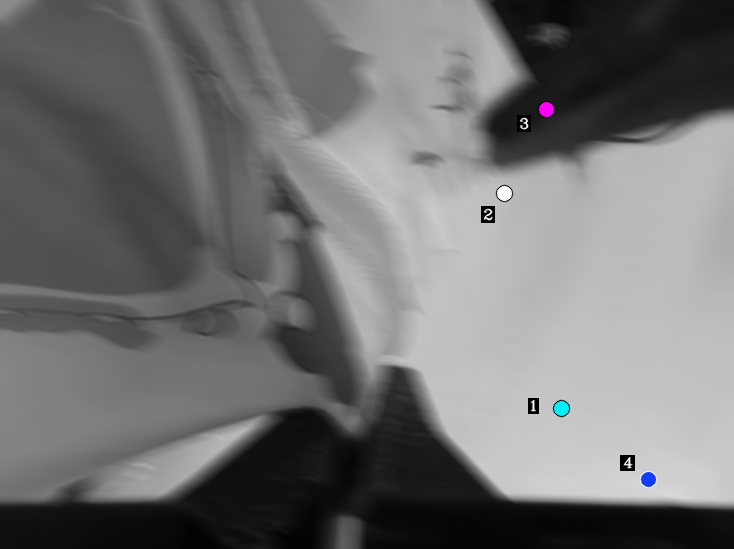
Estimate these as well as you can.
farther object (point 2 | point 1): Point 1
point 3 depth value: 8.3 centimetres
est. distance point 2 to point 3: 29.5 centimetres
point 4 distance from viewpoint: 51.5 centimetres
